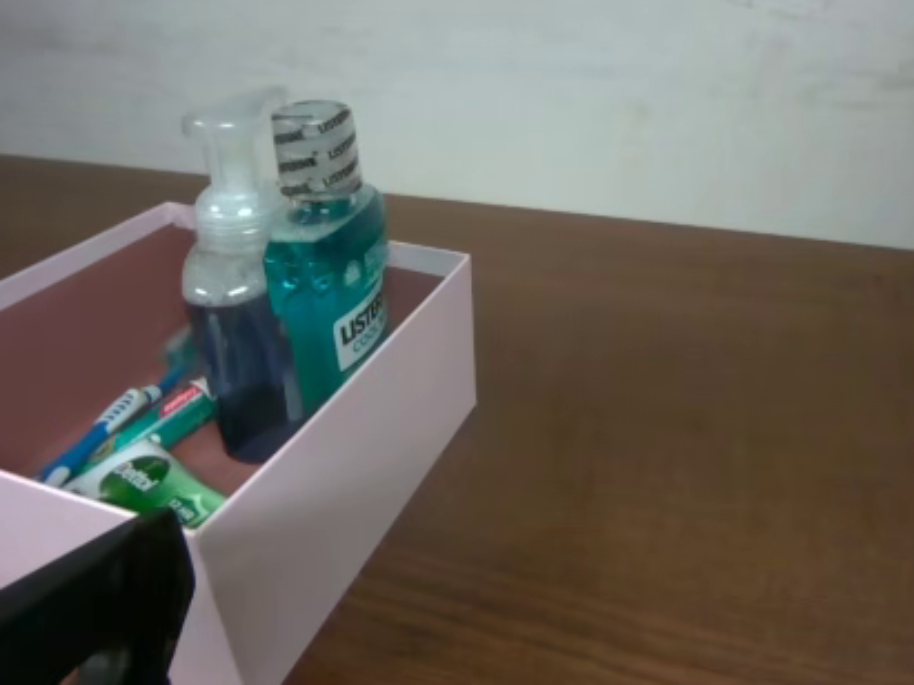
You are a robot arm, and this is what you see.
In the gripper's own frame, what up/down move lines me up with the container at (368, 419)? down by 9.7 centimeters
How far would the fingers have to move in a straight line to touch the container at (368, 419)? 20.4 centimeters
